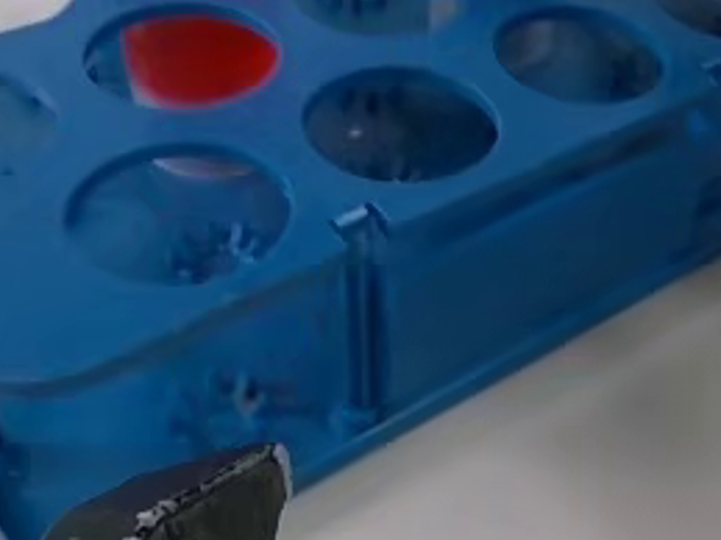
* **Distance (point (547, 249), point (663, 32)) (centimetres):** 4.3
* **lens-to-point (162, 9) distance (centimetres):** 19.0
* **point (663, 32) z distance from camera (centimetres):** 18.7
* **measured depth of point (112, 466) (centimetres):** 17.4
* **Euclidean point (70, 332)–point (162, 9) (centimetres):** 7.1
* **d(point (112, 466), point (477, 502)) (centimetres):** 5.6
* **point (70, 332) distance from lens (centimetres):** 13.9
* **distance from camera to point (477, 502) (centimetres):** 17.3
